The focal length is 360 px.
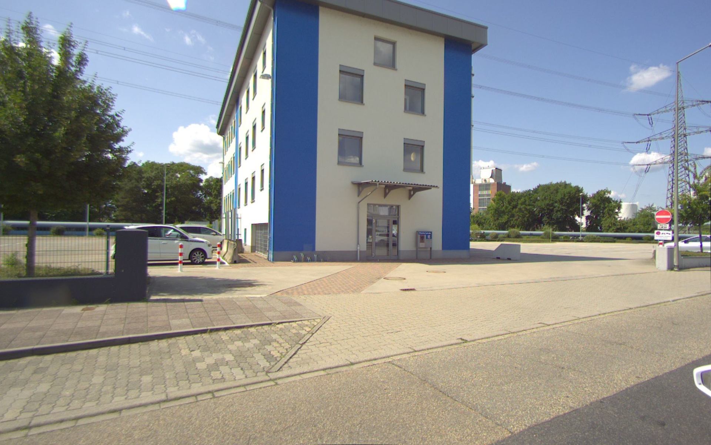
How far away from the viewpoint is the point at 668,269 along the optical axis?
46.8ft

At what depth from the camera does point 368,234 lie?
2080cm

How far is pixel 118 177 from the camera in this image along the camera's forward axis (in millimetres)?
9184

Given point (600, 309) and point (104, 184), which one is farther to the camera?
point (104, 184)

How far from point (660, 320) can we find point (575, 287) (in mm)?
3699

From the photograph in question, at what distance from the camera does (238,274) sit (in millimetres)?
10570

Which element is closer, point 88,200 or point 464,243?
point 88,200

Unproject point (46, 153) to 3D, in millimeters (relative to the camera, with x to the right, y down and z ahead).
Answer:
(-6614, -1463, 7734)

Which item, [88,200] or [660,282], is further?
[660,282]

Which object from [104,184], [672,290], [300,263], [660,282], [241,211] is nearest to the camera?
[104,184]

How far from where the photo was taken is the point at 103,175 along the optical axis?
854 centimetres

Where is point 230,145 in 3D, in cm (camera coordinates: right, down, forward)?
(-1134, -674, 3230)

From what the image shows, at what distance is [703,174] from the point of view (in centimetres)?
2062

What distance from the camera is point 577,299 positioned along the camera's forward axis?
840 centimetres

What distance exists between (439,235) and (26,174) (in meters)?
17.2

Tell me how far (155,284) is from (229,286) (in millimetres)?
1706

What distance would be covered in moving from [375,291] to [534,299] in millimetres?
3600

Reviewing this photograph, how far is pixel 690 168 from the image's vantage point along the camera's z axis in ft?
70.2

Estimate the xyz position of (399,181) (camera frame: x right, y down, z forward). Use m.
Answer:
(1.94, -1.96, 16.96)

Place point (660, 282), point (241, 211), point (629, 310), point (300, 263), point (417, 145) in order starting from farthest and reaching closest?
point (241, 211), point (417, 145), point (300, 263), point (660, 282), point (629, 310)

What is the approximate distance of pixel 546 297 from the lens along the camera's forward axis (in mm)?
8643

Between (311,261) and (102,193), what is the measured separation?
784 cm

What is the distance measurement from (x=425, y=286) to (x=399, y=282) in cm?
79
